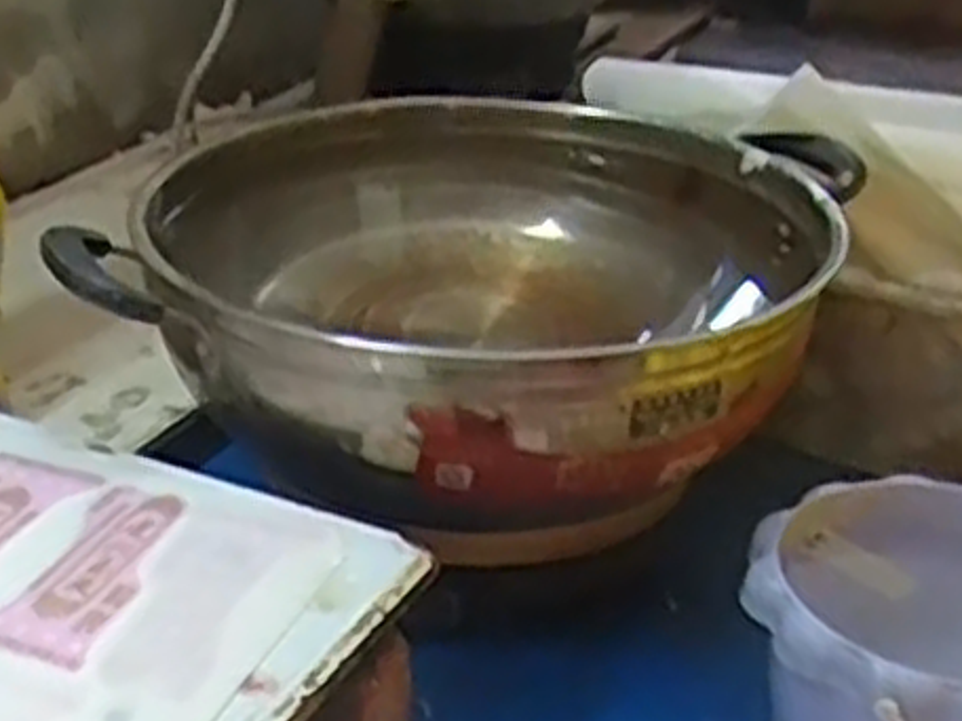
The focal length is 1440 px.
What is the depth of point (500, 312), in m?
0.686
